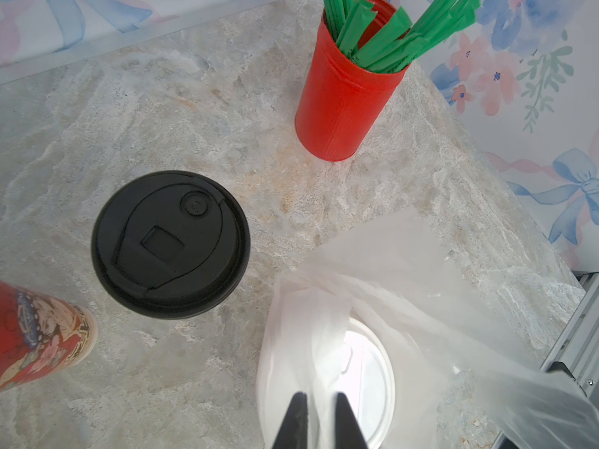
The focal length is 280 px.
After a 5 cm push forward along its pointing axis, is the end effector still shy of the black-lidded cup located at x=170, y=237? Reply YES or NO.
YES
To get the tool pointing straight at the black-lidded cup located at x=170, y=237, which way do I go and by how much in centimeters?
8.9 cm to the left, then 1.8 cm up
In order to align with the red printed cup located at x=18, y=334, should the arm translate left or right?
left
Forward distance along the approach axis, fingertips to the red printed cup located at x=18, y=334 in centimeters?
6.6 cm
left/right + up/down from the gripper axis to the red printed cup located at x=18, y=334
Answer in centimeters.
18.7 cm to the left, then 3.4 cm down
